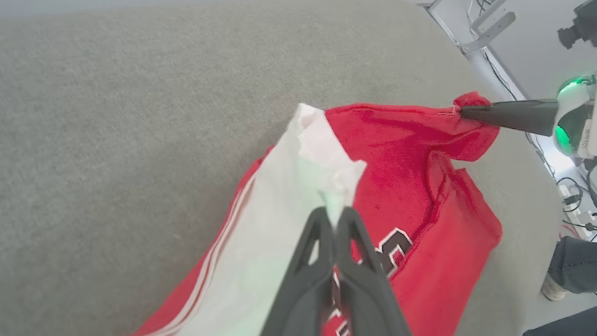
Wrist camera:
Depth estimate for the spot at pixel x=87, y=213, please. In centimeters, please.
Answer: 22.9 cm
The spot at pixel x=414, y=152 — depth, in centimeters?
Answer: 39.5 cm
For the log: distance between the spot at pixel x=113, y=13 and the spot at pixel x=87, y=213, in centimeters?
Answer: 19.3 cm
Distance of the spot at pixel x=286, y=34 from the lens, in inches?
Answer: 16.3 in
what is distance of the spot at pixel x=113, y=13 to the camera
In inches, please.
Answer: 12.7 in
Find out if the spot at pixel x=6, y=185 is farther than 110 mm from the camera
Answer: yes
